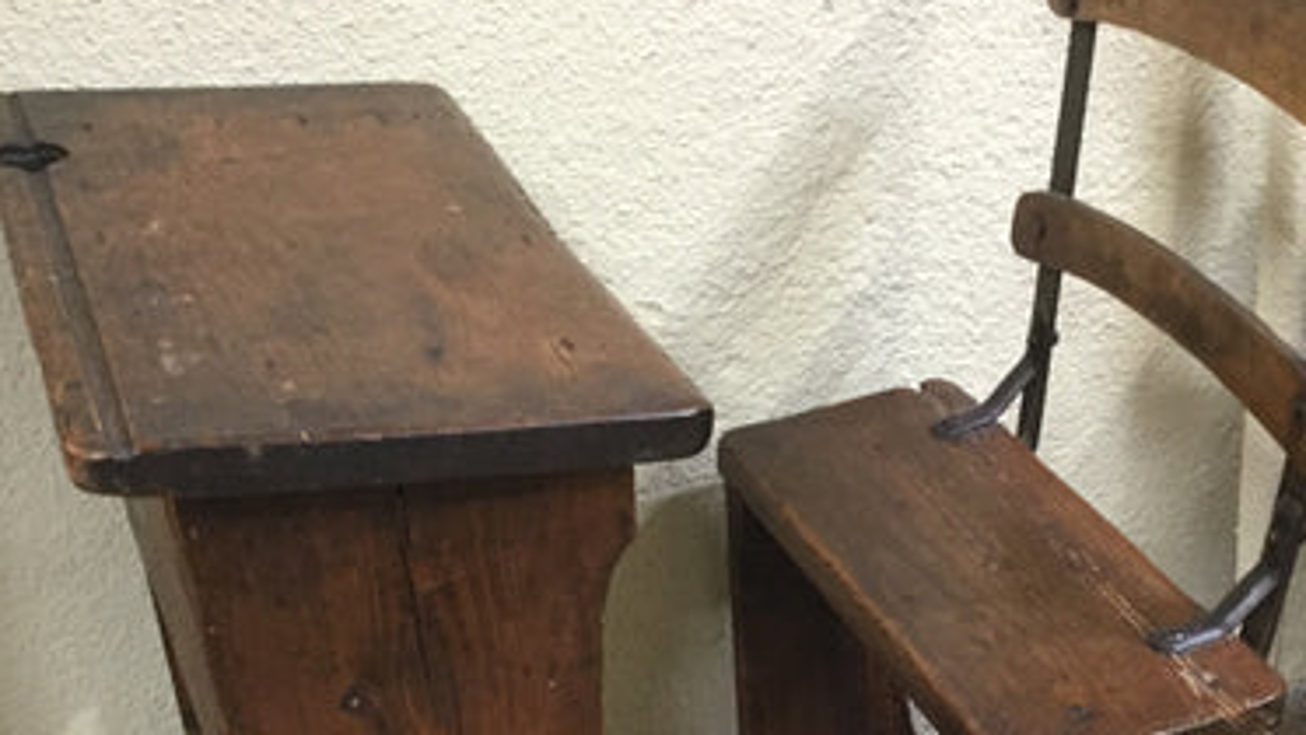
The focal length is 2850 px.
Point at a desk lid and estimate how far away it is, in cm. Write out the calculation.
Pixel: (309, 295)
Edges: (1, 211), (702, 400)
Span in pixels = √((702 - 1)² + (400 - 211)²) = 726 px
Real span ≈ 40.0 cm
Distance = focal length × real span / span in pixels = 2850 × 40.0 / 726 = 157.0 cm
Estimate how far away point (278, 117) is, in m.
1.805
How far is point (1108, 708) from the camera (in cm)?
176.9
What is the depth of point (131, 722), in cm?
208.2
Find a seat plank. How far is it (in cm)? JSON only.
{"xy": [989, 589], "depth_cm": 187.7}
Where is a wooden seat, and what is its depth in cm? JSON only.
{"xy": [1048, 579], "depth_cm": 189.1}
